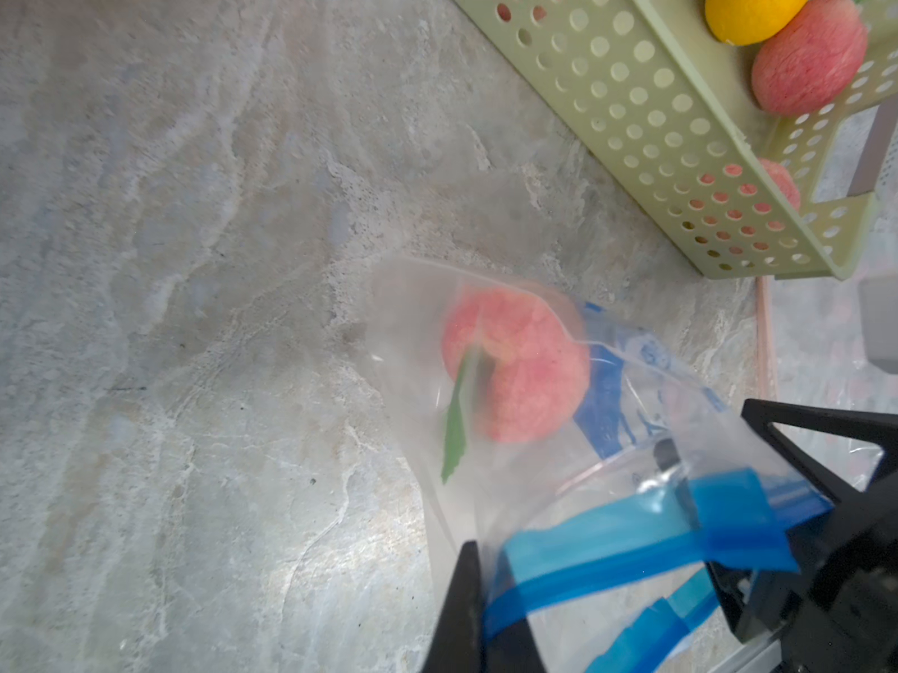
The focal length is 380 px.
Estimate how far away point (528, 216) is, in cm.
22.6
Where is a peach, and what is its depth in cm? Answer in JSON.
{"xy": [807, 64], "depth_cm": 26.2}
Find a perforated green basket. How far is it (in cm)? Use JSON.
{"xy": [628, 66], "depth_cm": 18.0}
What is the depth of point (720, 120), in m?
0.177
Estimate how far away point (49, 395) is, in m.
0.144
